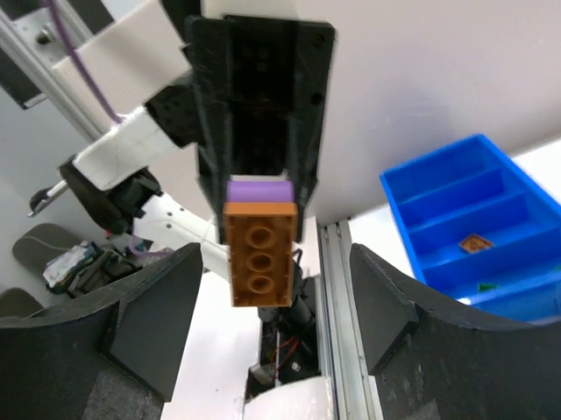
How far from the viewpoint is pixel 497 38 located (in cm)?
60.7

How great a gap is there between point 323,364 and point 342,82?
49.8 cm

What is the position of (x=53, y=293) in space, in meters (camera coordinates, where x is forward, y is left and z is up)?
(2.121, 1.461, -0.538)

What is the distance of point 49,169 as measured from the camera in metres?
2.17

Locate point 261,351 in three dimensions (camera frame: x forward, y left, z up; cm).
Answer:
(59.4, 4.6, -25.0)

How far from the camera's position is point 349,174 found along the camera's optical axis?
0.76 metres

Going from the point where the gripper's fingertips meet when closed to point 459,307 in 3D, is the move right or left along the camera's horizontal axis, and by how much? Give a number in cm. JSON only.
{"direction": "right", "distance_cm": 4.6}

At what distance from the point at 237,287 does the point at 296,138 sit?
0.09 meters

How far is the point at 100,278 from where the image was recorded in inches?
96.49

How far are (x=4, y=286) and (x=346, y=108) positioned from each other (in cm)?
244.3

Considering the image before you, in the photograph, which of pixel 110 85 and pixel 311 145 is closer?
pixel 311 145

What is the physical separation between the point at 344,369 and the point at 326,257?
254 mm

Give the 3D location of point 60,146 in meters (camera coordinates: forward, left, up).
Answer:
(2.100, 1.408, 0.376)

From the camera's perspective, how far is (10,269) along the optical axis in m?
2.16

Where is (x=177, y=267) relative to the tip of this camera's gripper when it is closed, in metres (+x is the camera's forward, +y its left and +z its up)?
(-0.031, 0.032, -0.001)

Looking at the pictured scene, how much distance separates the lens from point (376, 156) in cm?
73.3

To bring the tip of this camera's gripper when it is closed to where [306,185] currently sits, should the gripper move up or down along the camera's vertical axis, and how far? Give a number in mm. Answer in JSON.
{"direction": "up", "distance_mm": 31}

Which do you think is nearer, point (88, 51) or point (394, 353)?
point (394, 353)

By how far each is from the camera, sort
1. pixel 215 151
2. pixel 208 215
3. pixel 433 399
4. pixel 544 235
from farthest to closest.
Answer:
1. pixel 208 215
2. pixel 544 235
3. pixel 215 151
4. pixel 433 399

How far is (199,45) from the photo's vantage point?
18.5cm

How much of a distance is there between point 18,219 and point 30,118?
724 mm

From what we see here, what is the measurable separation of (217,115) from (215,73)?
24 millimetres

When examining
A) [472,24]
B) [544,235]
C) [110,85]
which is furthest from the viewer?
[110,85]

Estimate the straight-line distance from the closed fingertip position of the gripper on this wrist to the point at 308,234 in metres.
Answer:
0.64

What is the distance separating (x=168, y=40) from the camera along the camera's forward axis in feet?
1.98

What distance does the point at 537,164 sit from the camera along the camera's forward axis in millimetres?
617

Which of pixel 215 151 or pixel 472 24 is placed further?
pixel 472 24
